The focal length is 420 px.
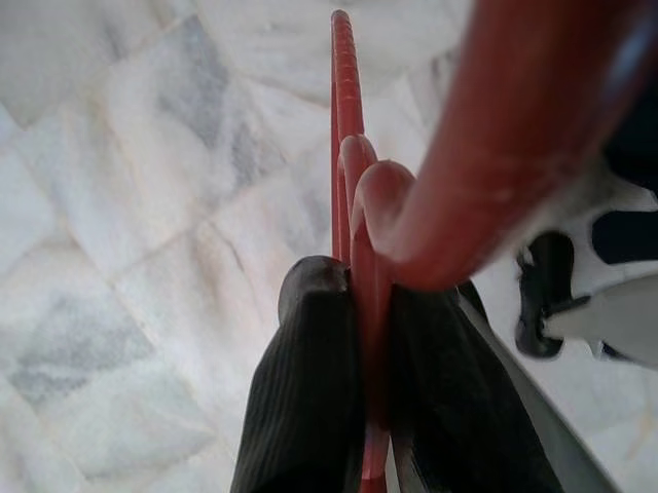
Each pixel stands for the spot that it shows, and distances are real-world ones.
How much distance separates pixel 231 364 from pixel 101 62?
0.53 m

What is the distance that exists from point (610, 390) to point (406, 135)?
0.52 m

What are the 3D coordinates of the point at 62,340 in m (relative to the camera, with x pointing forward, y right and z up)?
(0.712, -0.462, -0.161)

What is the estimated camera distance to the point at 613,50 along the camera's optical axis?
0.07 m

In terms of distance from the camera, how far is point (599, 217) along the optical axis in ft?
1.91

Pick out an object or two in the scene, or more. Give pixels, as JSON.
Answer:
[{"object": "red hanger", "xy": [348, 165]}]

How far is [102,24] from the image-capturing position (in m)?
0.65

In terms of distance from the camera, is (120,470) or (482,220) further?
(120,470)

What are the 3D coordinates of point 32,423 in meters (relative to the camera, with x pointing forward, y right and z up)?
(0.740, -0.532, -0.314)

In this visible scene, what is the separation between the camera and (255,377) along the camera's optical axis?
0.214ft

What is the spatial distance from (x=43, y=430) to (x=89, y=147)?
50.6 centimetres

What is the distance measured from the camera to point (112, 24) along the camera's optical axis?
0.65 meters

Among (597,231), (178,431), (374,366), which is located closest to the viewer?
(374,366)

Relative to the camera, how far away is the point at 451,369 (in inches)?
2.43

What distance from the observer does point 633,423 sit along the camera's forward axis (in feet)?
2.21

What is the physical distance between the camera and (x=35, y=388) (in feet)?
2.39

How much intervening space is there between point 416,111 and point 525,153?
608 millimetres

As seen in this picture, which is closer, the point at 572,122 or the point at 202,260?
the point at 572,122
